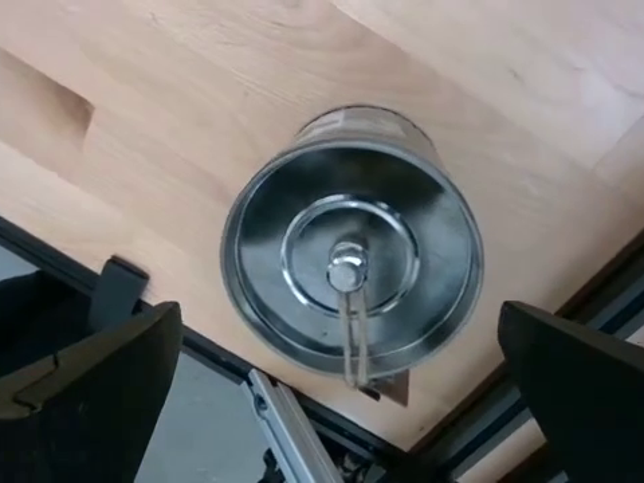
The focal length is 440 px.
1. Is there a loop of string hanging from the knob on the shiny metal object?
Yes, a pale loop of string hangs from the knob.
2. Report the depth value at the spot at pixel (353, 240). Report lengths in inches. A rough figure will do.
~5 inches.
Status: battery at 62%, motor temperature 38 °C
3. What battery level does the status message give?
62%
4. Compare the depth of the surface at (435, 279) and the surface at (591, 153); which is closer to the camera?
The surface at (435, 279).
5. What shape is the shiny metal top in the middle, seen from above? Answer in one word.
Round
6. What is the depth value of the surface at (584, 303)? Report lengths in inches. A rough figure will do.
~8 inches.
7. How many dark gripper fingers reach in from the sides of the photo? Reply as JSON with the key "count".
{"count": 2}
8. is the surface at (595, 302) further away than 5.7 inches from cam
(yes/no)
Yes.
